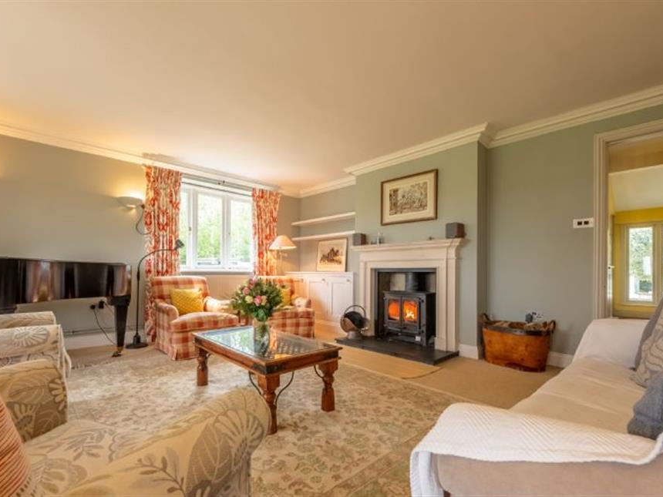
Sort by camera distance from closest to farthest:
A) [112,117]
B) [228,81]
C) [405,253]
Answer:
[228,81] < [112,117] < [405,253]

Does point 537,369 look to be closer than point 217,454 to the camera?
No

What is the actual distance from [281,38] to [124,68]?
1350 millimetres

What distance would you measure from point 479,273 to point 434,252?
56 cm

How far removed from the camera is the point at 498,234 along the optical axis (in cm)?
391

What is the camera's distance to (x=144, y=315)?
442cm

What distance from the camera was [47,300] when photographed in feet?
9.81

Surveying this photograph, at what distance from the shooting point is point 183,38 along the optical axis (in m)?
2.28

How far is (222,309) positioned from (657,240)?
28.6 ft

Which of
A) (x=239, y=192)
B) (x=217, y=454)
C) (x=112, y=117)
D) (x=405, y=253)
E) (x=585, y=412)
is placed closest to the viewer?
(x=217, y=454)

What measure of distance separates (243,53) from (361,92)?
3.50 feet

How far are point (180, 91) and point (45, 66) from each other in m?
0.97

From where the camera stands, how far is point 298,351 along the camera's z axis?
2308 mm

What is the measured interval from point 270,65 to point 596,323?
2945 millimetres

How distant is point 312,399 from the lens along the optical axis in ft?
8.26

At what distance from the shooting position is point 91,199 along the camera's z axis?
13.7ft

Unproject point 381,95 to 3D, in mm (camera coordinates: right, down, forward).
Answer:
(461, -1413, 3033)

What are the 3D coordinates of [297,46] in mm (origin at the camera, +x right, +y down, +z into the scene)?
(-247, -1455, 2357)

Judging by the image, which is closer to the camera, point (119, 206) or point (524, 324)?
point (524, 324)

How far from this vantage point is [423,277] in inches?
174

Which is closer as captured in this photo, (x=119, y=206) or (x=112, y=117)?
(x=112, y=117)

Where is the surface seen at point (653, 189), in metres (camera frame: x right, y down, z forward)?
(5.89, -1.08, 6.00)

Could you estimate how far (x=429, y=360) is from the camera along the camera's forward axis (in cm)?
350
